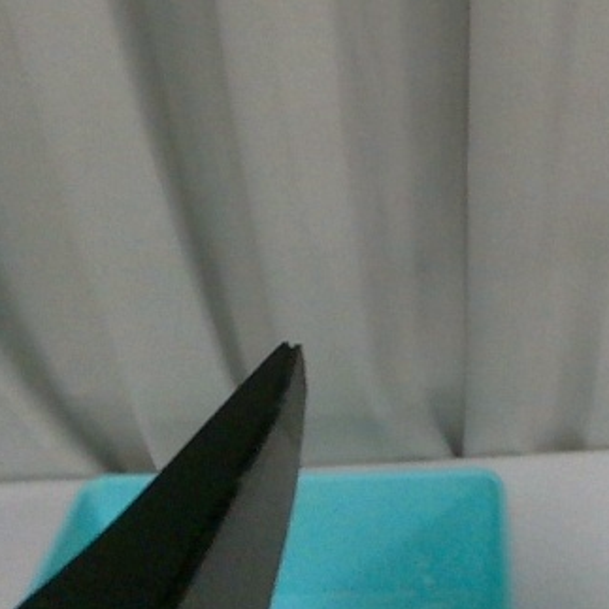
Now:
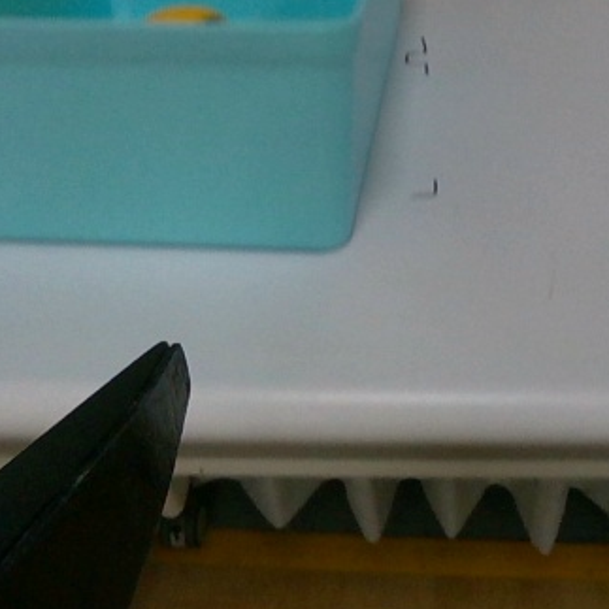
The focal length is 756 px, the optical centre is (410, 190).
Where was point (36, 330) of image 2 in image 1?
out of view
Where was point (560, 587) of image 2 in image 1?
out of view
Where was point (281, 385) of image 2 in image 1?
out of view
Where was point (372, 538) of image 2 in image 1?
out of view
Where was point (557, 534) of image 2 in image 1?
out of view
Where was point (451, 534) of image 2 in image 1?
out of view
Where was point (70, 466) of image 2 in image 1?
on the gripper
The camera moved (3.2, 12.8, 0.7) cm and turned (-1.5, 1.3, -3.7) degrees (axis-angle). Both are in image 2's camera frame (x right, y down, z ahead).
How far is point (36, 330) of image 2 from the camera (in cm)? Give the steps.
Same point in image 1: out of view, so can't triangulate
Estimated depth ≈ 31.7 cm
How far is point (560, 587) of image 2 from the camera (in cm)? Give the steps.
Same point in image 1: out of view, so can't triangulate
Estimated depth ≈ 88.2 cm
